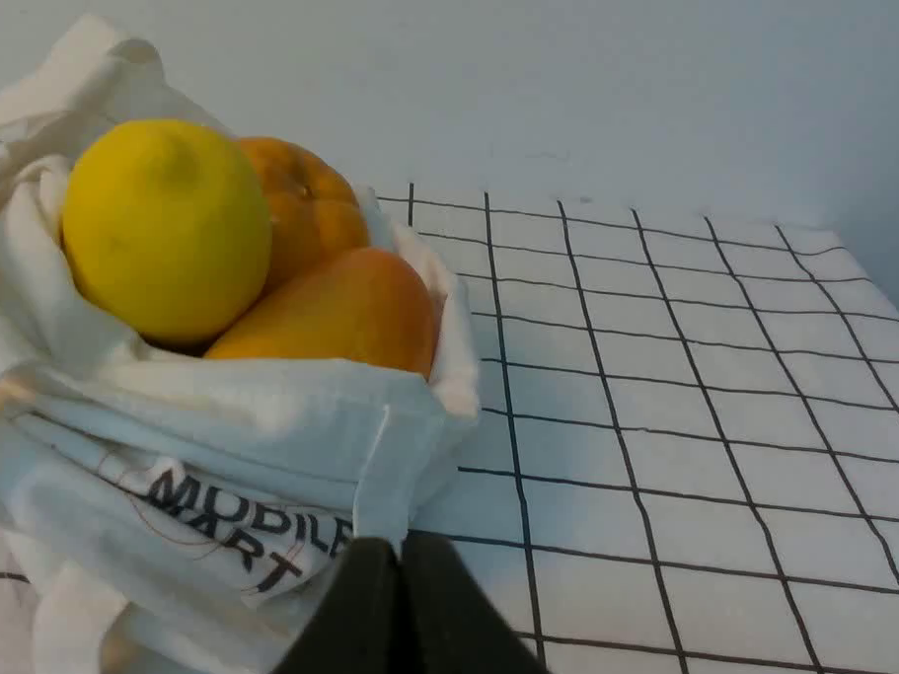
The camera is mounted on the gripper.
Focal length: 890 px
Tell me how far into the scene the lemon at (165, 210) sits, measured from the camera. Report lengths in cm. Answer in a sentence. Along the camera's viewing axis, the lemon at (165, 210) is 27 cm out.
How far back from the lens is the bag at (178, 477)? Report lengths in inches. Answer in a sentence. The depth of the bag at (178, 477) is 10 in.
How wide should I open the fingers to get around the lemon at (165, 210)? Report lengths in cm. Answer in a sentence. Measured across, the lemon at (165, 210) comes to 7 cm.
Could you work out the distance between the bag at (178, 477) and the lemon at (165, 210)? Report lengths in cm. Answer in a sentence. In the real scene, the bag at (178, 477) and the lemon at (165, 210) are separated by 8 cm, point to point.
